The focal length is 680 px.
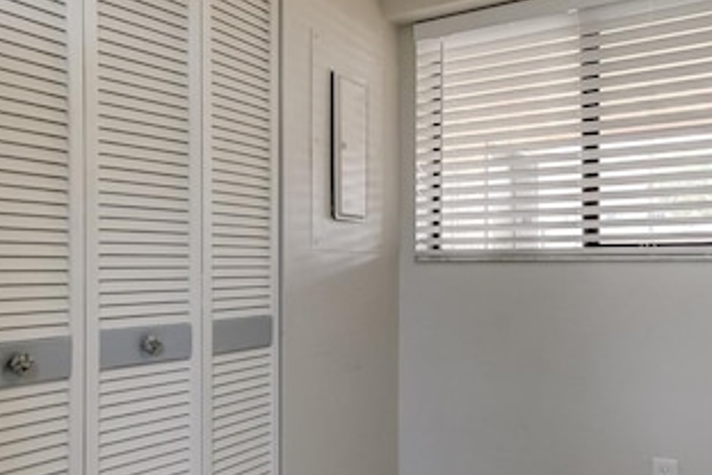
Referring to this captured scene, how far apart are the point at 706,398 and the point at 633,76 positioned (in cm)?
106

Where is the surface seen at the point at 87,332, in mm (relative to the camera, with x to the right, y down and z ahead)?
(-612, 222, 1629)

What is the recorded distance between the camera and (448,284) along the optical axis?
2.56 m

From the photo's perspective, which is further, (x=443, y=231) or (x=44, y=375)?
(x=443, y=231)

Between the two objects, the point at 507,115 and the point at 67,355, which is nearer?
the point at 67,355

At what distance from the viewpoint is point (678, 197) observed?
2.07 m

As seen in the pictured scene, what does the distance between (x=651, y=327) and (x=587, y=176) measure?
21.7 inches

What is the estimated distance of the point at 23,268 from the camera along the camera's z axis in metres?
1.52

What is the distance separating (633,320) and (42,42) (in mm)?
1827

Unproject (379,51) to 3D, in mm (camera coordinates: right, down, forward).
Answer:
(101, -707, 2609)

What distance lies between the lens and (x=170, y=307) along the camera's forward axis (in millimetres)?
1812

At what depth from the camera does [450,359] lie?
2.54 metres

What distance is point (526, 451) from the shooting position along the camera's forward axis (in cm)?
235

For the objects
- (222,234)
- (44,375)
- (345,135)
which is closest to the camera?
(44,375)

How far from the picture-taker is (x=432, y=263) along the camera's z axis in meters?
2.60

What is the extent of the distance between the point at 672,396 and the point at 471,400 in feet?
2.39

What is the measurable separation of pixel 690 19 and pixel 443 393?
1.56 meters

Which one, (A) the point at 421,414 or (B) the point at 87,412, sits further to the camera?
(A) the point at 421,414

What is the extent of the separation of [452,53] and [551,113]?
47 centimetres

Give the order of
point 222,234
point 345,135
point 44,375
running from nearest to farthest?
point 44,375 → point 222,234 → point 345,135

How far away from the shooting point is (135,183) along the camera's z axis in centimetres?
173

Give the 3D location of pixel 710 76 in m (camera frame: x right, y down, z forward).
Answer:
(1.11, -0.50, 2.03)

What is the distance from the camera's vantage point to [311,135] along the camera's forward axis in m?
2.28
